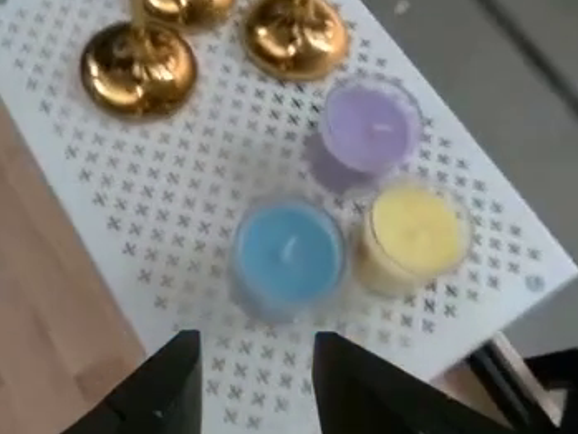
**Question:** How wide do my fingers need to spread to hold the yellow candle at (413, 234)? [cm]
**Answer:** Something like 4.6 cm.

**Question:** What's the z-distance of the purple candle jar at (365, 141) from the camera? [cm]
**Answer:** Looks like 27.2 cm.

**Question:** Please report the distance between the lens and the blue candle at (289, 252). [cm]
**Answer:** I'd estimate 24.5 cm.

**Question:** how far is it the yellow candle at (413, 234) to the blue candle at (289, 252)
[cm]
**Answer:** Roughly 6.0 cm in a straight line.

